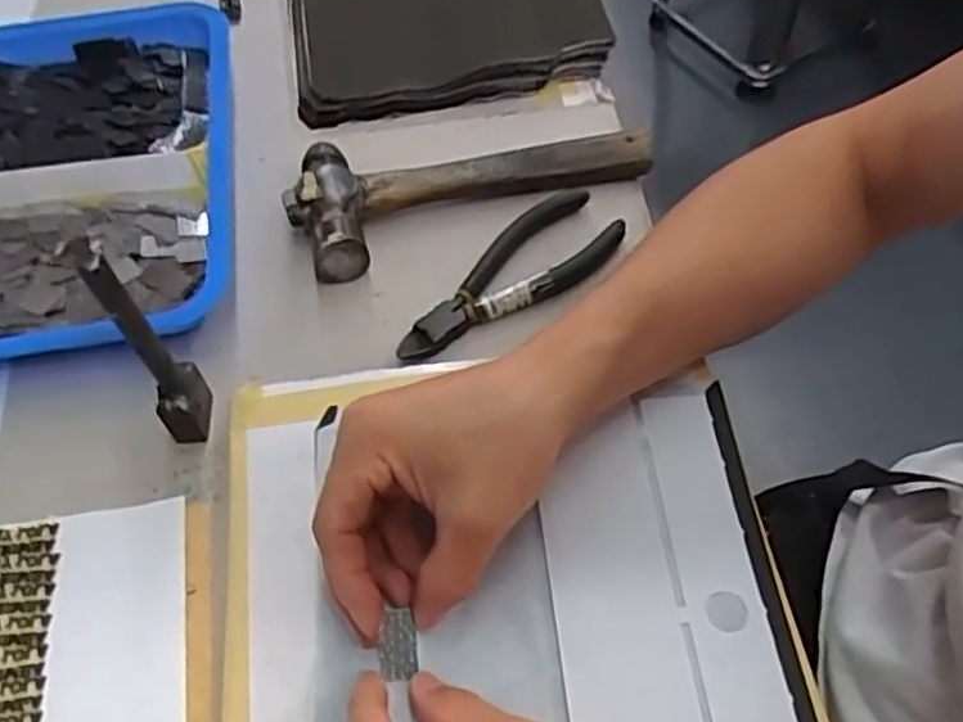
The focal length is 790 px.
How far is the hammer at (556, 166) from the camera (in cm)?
47.0
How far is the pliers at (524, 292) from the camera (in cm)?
44.4
